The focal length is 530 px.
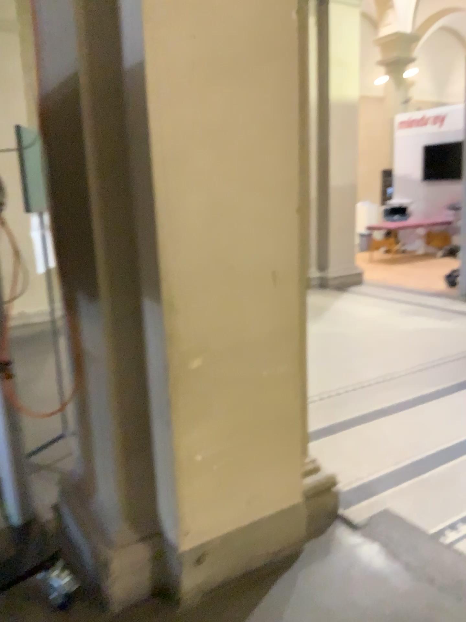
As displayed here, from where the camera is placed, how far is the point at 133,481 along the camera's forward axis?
6.56ft

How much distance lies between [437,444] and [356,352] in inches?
70.4

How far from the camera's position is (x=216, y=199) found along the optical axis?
1.75 metres

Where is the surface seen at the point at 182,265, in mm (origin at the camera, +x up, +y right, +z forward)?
(129, -164, 1724)

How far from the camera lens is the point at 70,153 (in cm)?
193

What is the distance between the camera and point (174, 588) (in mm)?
1920

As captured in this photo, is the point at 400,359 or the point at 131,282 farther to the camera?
the point at 400,359

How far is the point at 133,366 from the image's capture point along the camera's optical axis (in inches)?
74.5

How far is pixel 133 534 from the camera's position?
1995 millimetres

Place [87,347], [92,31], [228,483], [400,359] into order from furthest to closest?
[400,359] → [87,347] → [228,483] → [92,31]

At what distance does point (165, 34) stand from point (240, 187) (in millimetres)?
517

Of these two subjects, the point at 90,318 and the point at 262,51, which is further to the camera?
the point at 90,318

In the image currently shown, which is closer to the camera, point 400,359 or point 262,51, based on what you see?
point 262,51

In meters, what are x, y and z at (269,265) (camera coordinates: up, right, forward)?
(0.14, 0.14, 1.90)

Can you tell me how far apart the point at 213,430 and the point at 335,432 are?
1482 millimetres

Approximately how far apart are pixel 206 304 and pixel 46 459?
1.21 meters

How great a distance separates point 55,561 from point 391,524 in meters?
1.40

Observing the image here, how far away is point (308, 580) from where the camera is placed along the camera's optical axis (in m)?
2.01

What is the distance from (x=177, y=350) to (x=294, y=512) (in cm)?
90

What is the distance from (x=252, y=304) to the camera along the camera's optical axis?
1.90m

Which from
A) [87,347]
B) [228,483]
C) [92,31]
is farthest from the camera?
[87,347]

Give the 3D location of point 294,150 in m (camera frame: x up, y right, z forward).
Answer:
(0.54, 0.22, 1.86)

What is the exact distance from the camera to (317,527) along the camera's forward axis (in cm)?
227
